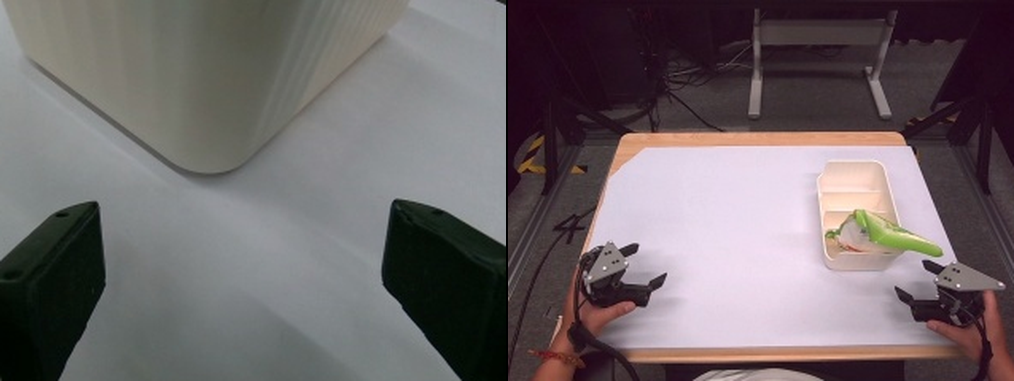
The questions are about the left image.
The surface at (200, 62) is how far from the camera? 10.5 centimeters
For the surface at (43, 97) and the tray @ (219, 84), whose distance to the camera is larger? the surface at (43, 97)
how far away is the surface at (268, 139) from the camera in this shot 16.9 centimeters
camera distance: the surface at (116, 347) less than the surface at (254, 224)? yes
depth of the surface at (26, 350) 5.8 centimeters
Is the surface at (164, 100) at less than 20 centimeters from the camera? yes
